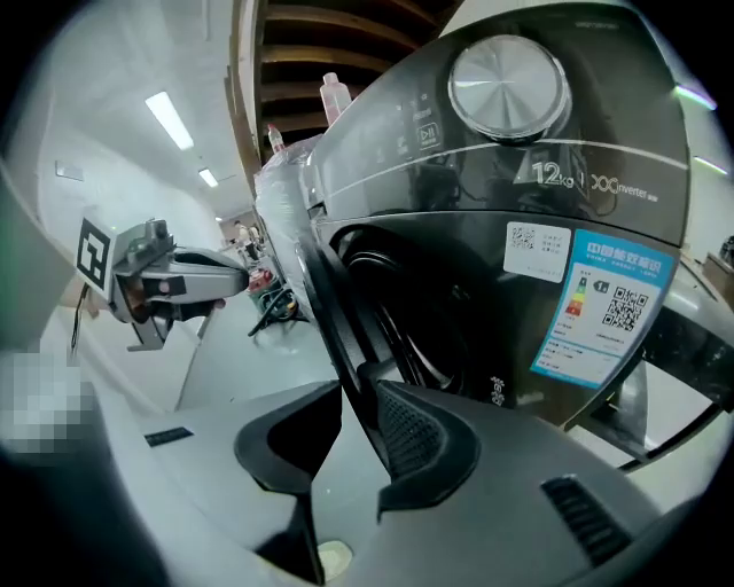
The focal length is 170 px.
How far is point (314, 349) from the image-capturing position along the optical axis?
3.554 feet

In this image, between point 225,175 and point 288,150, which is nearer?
point 288,150

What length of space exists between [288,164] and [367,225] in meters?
0.69

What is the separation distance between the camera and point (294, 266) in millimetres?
868

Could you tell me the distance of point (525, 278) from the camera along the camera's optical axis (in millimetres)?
85

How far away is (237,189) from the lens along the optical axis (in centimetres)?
357.4

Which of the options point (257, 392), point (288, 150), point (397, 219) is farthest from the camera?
point (257, 392)

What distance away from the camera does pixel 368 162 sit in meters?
0.15

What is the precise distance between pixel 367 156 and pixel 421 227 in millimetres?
95

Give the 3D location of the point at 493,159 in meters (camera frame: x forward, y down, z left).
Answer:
(0.071, -0.077, -0.074)

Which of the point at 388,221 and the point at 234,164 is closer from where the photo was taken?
the point at 388,221

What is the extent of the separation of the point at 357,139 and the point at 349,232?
12.7 centimetres

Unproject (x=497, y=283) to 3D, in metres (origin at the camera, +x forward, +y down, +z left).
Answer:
(0.105, -0.007, -0.093)

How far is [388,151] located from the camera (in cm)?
12.6

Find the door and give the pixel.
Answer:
(323, 327)

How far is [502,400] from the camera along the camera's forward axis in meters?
0.13

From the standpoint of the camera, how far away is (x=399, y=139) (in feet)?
0.36

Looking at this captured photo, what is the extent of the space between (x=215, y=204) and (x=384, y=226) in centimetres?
577.7
